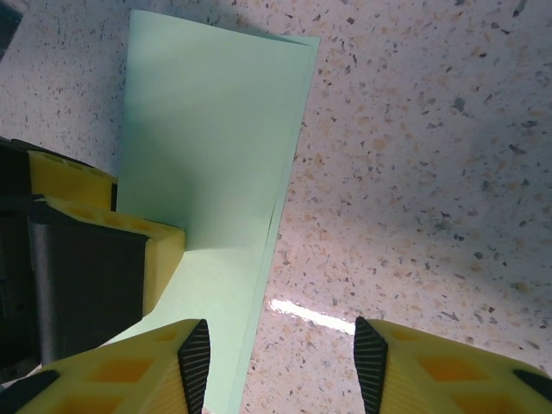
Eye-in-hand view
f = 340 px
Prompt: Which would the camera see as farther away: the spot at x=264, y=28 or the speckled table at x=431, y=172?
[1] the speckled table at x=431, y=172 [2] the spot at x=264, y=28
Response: 2

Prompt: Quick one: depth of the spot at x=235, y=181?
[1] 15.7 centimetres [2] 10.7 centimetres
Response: 1

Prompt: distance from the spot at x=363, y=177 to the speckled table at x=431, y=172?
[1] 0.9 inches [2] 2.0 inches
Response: 1

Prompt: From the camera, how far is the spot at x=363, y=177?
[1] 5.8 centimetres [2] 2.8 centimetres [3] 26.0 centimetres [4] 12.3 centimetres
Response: 4

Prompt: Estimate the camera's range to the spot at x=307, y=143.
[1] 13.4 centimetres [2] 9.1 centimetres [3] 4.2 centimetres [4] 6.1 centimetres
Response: 1

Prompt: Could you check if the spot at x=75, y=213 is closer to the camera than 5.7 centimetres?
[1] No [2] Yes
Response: 1

